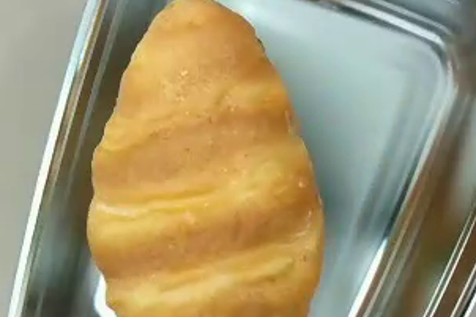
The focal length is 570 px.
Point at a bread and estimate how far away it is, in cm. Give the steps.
Location: (207, 218)
Edge pixels: (89, 228), (322, 247)
Apparent size = sqrt((322 - 89)^2 + (247 - 228)^2) = 234 px
Actual size: about 4.9 cm
Depth = focal length * actual size / apparent size = 570 * 4.9 / 234 = 11.9 cm
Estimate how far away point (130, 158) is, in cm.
11.4
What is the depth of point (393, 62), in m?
0.19
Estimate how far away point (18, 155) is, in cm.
21.3
